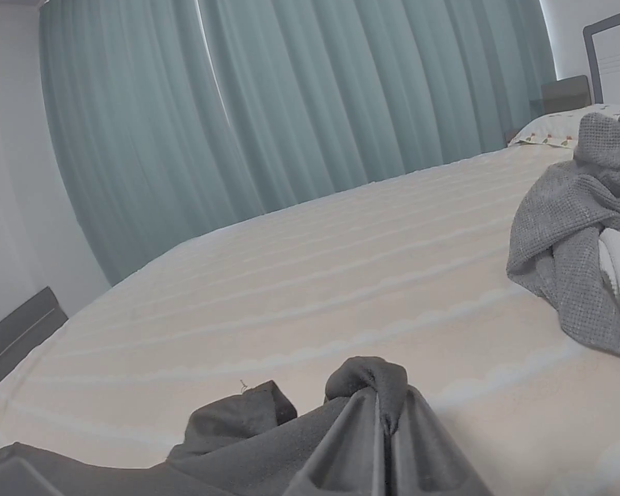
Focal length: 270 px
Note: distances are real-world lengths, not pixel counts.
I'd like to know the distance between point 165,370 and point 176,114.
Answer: Straight line: 60.6 inches.
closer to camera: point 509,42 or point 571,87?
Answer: Point 571,87 is closest.
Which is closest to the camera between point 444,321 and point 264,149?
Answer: The nearer one is point 444,321.
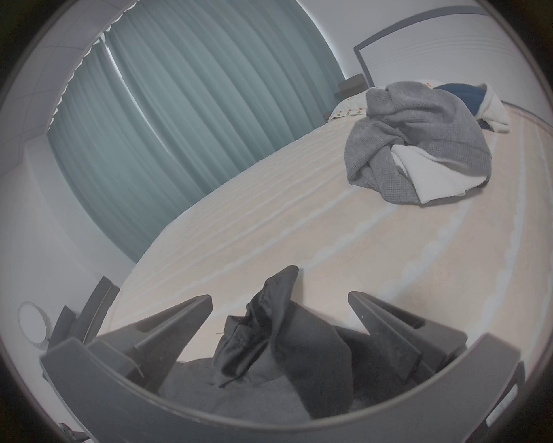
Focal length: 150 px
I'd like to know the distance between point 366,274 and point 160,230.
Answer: Straight line: 76.4 inches.
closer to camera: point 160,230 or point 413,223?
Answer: Point 413,223 is closest.
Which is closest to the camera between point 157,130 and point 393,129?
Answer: The nearer one is point 393,129.
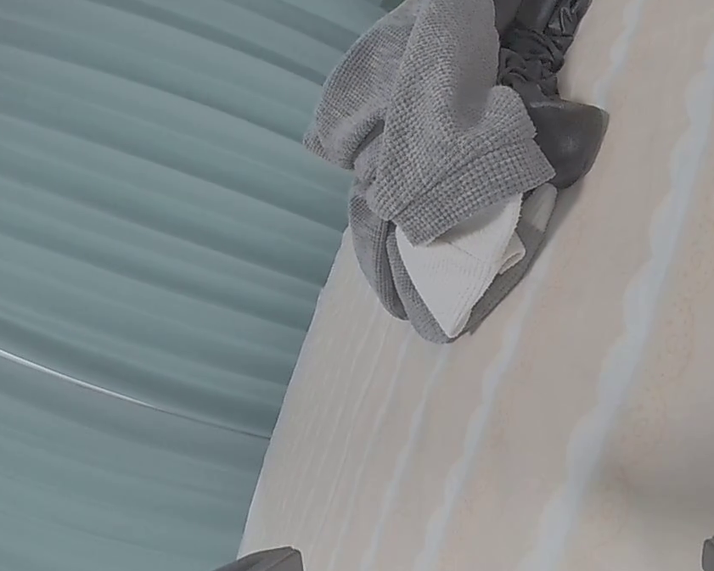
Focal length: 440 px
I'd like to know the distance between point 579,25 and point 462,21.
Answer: Straight line: 4.4 inches.
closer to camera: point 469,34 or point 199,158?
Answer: Point 469,34 is closest.
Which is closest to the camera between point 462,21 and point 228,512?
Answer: The nearer one is point 462,21.
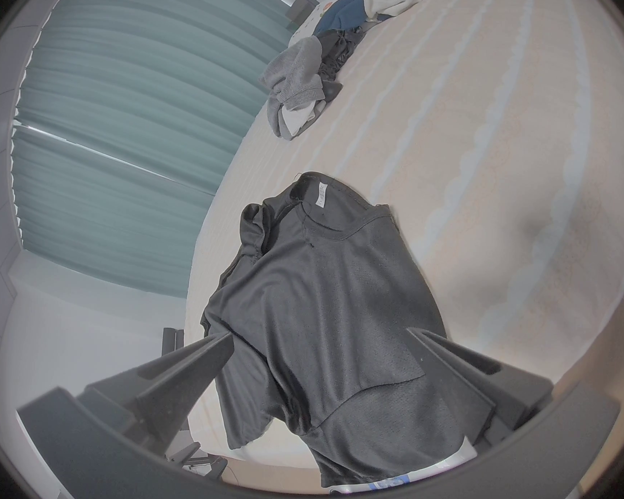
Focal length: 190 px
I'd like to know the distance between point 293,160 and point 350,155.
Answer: Straight line: 6.4 inches.
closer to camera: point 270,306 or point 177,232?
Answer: Point 270,306 is closest.
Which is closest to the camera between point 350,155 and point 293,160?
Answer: The nearer one is point 350,155.
